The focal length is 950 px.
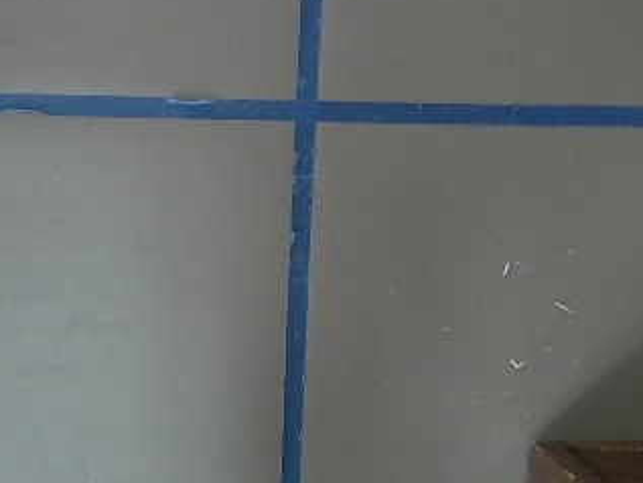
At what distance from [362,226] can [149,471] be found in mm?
161

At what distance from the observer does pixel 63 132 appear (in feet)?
1.444

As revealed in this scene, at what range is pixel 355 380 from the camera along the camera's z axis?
47.0 cm

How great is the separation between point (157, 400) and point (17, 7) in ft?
0.644

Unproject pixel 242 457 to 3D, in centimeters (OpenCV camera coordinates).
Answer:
(-4.0, 10.8, 46.8)

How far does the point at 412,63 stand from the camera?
0.456m

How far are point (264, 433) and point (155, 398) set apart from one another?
5.7cm

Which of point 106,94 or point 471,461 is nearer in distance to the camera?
point 106,94

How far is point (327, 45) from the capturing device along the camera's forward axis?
17.73 inches

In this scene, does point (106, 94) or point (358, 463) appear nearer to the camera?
point (106, 94)

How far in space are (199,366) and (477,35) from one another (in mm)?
203

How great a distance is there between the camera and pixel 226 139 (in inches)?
17.70

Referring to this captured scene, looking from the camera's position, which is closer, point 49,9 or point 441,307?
point 49,9

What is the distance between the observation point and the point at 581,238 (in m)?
0.475

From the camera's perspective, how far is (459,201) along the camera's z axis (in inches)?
18.34

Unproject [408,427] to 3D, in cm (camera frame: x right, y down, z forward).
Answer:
(4.4, 9.3, 47.6)

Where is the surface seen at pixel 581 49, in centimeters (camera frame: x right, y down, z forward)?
(11.9, -8.8, 46.4)

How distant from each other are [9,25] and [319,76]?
14.4 centimetres

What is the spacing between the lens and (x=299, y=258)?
0.460 meters

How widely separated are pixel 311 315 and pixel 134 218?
98 millimetres

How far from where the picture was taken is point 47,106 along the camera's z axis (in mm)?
438
